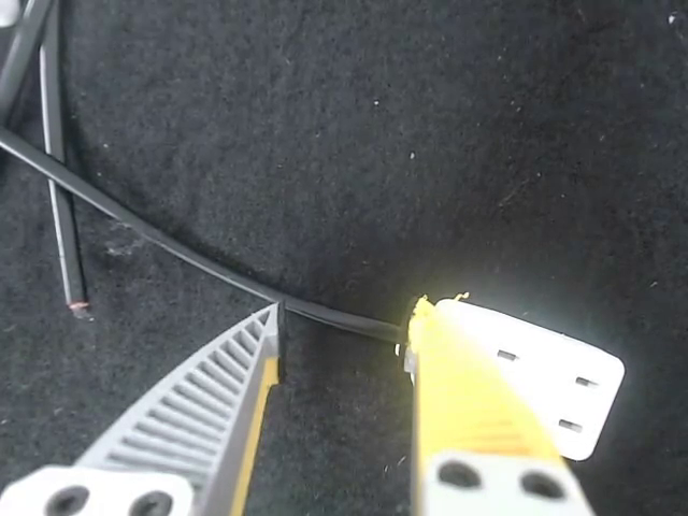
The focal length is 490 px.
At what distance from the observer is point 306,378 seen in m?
0.14

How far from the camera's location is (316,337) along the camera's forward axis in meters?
0.14

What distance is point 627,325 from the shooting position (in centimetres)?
14.6

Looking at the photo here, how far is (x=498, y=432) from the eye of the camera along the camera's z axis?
0.08m

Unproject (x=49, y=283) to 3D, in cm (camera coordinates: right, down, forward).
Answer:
(-7.7, 0.9, 13.4)

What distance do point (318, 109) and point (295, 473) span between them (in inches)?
4.13

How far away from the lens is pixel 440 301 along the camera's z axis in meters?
0.14

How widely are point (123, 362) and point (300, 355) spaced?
4.9cm

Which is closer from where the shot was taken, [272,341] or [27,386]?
[272,341]

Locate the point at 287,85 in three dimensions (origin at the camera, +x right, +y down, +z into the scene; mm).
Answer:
(-12, -45, 133)

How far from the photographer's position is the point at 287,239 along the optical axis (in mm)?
137

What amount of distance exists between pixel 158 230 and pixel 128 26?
5.4 cm

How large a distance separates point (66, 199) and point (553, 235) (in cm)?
13.5

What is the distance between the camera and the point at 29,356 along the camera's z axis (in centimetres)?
13.5

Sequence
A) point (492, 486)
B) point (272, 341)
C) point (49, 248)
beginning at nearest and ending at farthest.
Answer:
point (492, 486) < point (272, 341) < point (49, 248)

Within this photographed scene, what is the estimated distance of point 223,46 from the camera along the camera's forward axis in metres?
0.13

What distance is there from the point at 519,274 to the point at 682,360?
0.190ft

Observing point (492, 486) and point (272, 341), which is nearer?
point (492, 486)

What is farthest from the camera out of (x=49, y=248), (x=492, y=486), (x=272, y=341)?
(x=49, y=248)

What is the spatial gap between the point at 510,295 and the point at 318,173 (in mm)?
66

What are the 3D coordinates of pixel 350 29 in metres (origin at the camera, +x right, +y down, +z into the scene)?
(0.005, -0.060, 0.133)

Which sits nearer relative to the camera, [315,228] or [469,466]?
[469,466]

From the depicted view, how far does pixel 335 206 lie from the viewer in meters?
0.14
